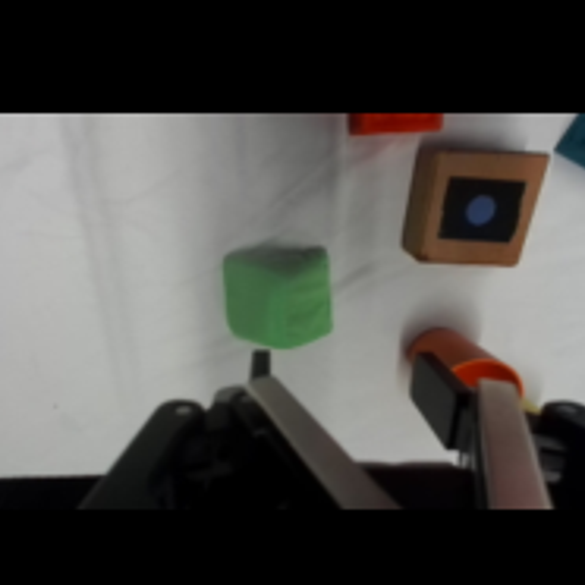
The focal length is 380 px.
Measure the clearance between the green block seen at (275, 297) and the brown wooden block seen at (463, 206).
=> roughly 6 centimeters
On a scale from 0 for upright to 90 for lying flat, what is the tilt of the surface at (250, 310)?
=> roughly 51 degrees
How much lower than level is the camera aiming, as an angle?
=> roughly 71 degrees
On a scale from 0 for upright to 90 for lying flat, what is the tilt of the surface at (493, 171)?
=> roughly 89 degrees
